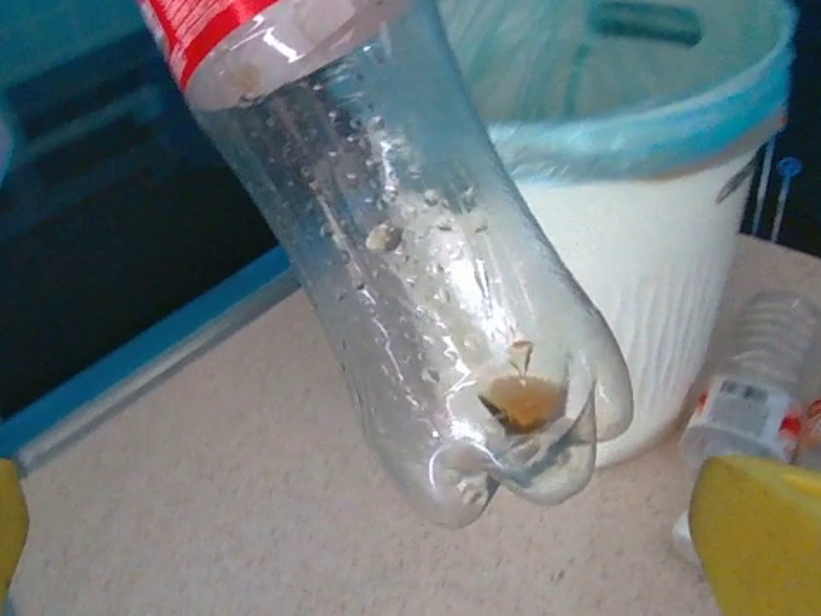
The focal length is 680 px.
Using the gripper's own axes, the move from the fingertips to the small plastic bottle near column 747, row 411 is 263 mm right, 224 mm down and 280 mm forward.
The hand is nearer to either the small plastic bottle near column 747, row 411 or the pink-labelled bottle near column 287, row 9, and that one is the pink-labelled bottle.
